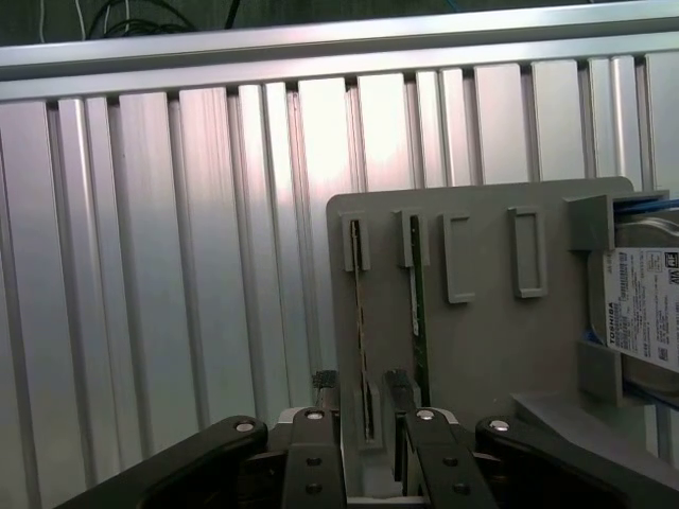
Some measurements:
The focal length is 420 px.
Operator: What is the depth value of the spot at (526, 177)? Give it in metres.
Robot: Approximately 0.280m
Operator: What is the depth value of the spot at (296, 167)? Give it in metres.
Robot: Approximately 0.280m
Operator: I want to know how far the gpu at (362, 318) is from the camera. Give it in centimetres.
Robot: Approximately 26.9cm
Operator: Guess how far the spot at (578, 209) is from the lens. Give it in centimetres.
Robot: Approximately 26.3cm
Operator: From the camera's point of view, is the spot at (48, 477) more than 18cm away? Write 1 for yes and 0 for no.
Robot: 1
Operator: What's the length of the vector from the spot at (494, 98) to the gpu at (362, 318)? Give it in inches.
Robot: Approximately 6.8in
